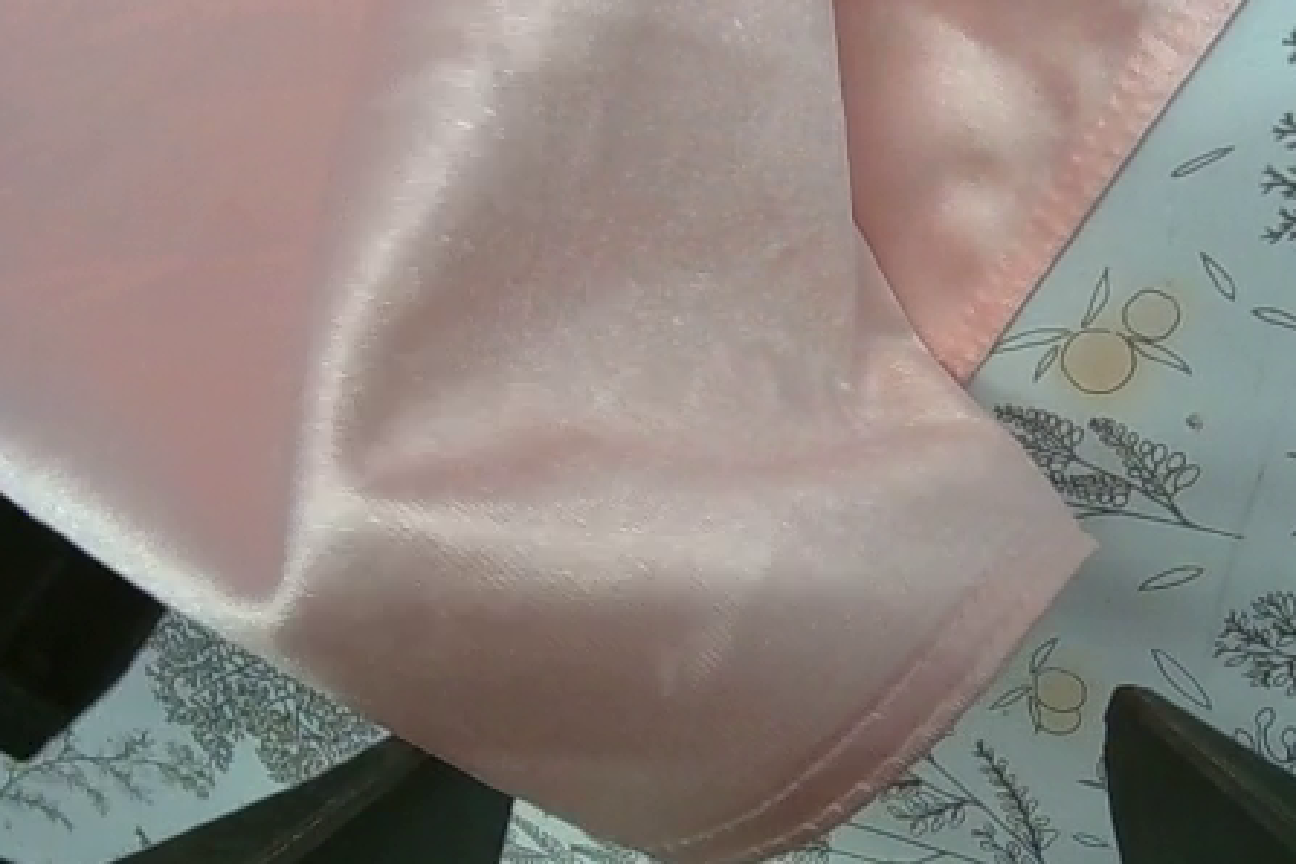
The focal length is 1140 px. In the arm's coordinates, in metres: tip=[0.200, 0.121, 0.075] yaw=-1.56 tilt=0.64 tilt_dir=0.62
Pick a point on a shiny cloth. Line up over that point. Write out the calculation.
Shiny cloth: pixel (755, 143)
Where the gripper would land: (808, 715)
Error right in the image ~ -0.025 m
Error up in the image ~ 0.069 m
Image right, in the arm's axes = (cos(yaw), sin(yaw)) = (cos(-1.56), sin(-1.56)) = (0.011, -1.000)
Image up, in the arm's axes = (-sin(yaw), cos(yaw)) = (1.000, 0.011)
Move = error right * image right + error up * image up = -0.025 * (0.011, -1.000) + 0.069 * (1.000, 0.011) = (0.069, 0.026) m
Goal = tip + move = (0.200, 0.121) + (0.069, 0.026) = (0.269, 0.147) m
Length of the move = sqrt(0.069**2 + 0.026**2) = 0.074 m
Already lined up (within 0.02 m)? 0.074 >= 0.02, so no
